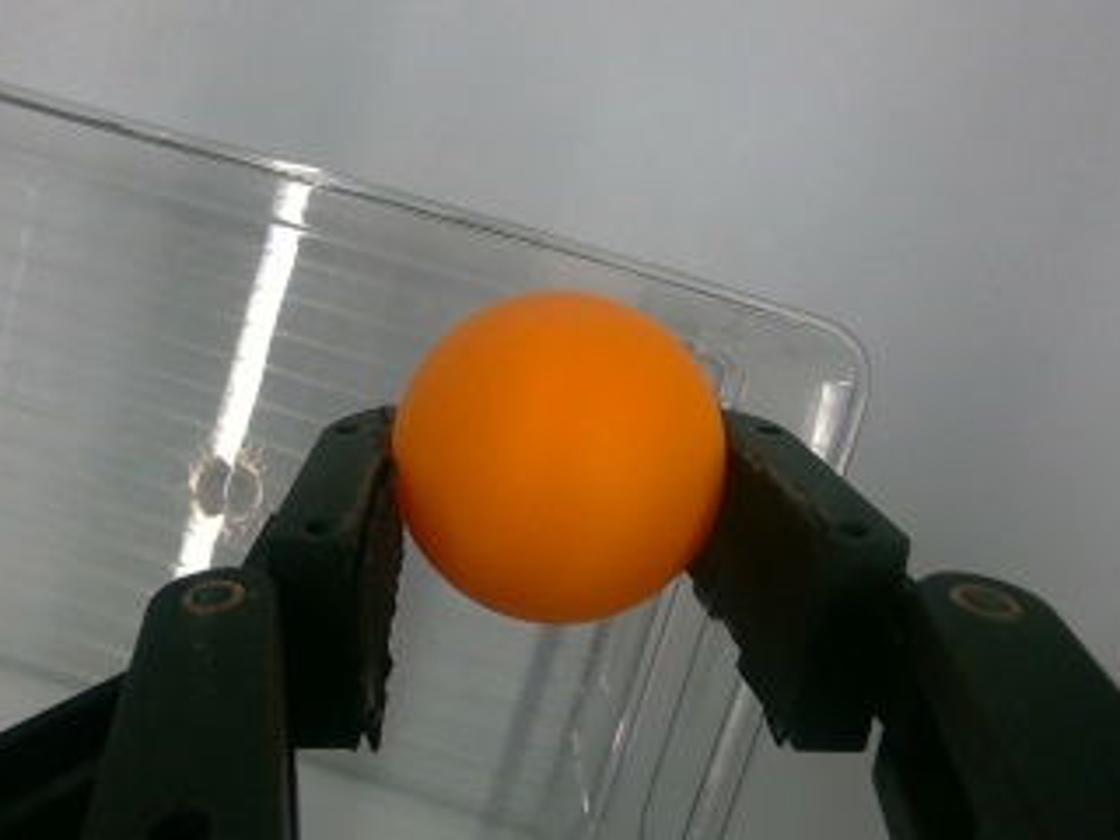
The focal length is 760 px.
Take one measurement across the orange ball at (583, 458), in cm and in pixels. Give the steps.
True span ≈ 3.5 cm
Endpoints: (397, 458), (722, 458)
Apparent span = 722 - 397 = 325 px
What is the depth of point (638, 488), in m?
0.072
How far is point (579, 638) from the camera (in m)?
0.218
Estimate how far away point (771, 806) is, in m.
0.221
